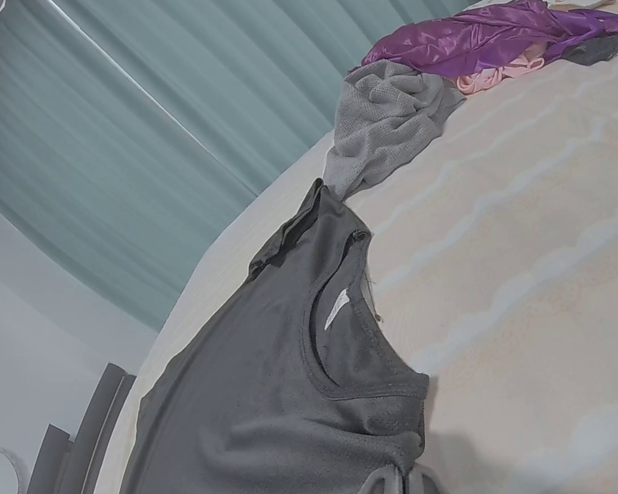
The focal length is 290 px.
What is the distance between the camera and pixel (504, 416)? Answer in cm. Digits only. 8.2
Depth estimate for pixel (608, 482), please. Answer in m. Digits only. 0.037
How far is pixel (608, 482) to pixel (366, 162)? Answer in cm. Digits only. 34.7
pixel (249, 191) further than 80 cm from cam yes
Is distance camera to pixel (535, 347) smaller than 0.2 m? yes
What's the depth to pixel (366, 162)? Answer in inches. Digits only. 13.4
